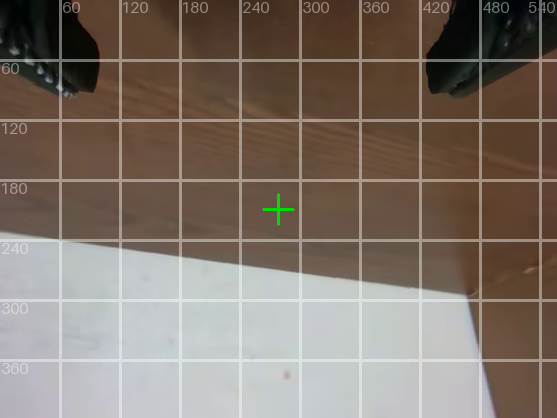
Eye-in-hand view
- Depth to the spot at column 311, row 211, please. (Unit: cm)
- 47.6 centimeters.
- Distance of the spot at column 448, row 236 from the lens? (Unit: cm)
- 52.2 centimeters.
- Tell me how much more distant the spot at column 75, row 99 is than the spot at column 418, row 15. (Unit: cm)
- 6.6 centimeters.
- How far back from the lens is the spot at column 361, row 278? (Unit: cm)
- 65.9 centimeters.
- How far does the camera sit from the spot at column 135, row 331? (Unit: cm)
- 53.0 centimeters.
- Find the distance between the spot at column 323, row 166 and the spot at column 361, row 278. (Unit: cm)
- 32.4 centimeters.
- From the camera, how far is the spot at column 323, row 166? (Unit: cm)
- 39.7 centimeters.
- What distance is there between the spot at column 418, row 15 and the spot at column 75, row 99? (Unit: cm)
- 28.3 centimeters.
